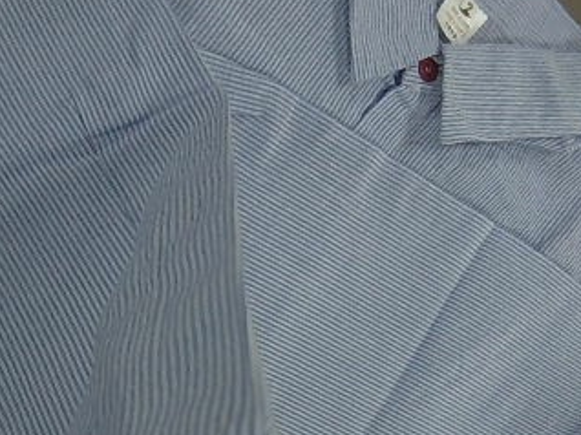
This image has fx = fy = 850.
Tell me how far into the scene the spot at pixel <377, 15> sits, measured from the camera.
About 42.8 centimeters
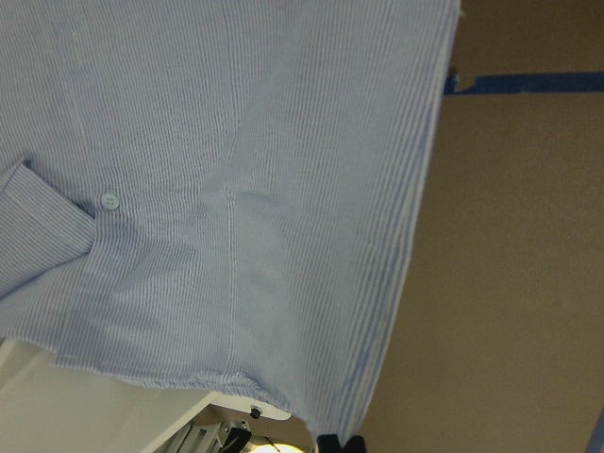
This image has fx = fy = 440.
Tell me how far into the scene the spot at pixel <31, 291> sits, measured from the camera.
About 27.4 centimeters
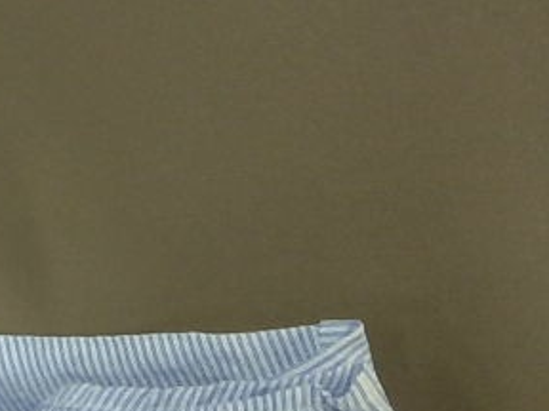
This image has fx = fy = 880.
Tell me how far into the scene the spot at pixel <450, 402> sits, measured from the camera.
About 23.0 centimeters
